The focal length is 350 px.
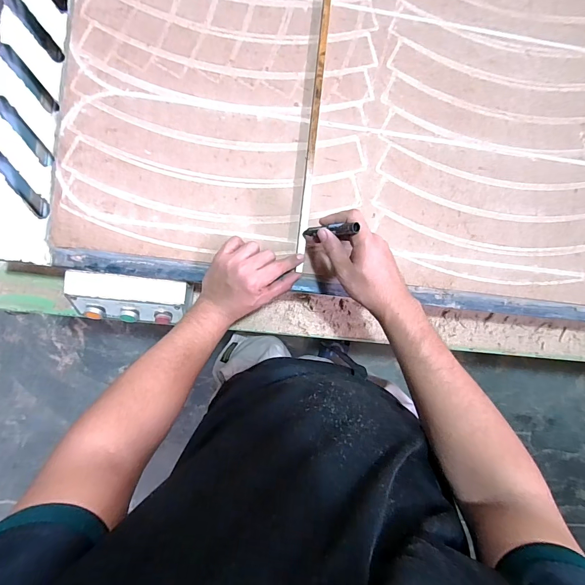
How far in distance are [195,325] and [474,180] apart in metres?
0.51

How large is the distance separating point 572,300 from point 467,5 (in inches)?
21.18

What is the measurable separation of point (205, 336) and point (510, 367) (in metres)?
1.49

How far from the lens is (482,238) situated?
23.52 inches

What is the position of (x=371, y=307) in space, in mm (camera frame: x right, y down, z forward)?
(105, 20, 461)

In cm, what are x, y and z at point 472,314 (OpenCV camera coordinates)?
(37.9, 4.6, 73.7)

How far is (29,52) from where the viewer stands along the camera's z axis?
0.53m

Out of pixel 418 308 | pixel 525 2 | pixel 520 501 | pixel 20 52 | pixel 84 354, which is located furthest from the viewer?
pixel 84 354

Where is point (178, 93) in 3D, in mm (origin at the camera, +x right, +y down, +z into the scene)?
(-178, -310, 544)

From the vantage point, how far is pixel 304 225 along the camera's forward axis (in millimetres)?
545

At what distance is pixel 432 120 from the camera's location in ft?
1.92

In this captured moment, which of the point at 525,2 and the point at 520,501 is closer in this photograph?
the point at 520,501

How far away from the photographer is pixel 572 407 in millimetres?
1537

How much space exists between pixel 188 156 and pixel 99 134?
13.6 cm

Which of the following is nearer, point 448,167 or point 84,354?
point 448,167

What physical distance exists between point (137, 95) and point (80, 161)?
0.13m

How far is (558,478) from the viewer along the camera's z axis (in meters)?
1.54

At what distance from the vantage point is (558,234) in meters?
0.60

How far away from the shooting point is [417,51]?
57.6 centimetres

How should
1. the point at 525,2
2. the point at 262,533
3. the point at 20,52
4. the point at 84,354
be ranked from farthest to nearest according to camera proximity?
the point at 84,354 → the point at 525,2 → the point at 20,52 → the point at 262,533

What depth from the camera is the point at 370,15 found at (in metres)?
0.56

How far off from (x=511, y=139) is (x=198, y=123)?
52.6 centimetres
